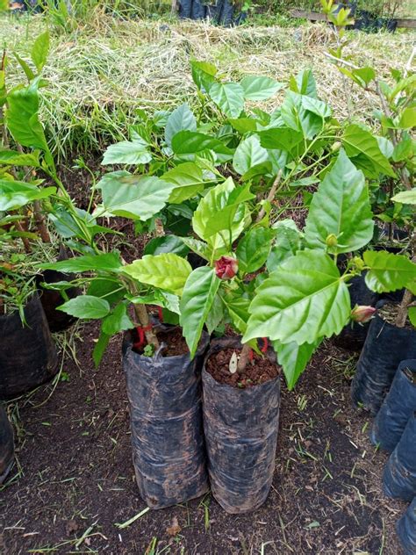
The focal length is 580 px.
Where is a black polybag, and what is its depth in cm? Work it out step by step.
Pixel: (240, 437)
Edge pixels: (233, 337), (244, 511)
Size in the image = sqrt((244 - 233)^2 + (511 - 337)^2) = 174 px
True size: about 30.6 cm
Depth = focal length * true size / size in the image = 580 * 30.6 / 174 = 102.0 cm
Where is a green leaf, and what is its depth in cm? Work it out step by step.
Pixel: (300, 301)
Edge pixels: (243, 337), (340, 277)
Size in the image = sqrt((340 - 243)^2 + (337 - 277)^2) = 114 px
True size: about 12.4 cm
Depth = focal length * true size / size in the image = 580 * 12.4 / 114 = 63.1 cm
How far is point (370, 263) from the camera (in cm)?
68.2
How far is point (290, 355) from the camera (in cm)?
70.1
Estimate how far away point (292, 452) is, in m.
1.200
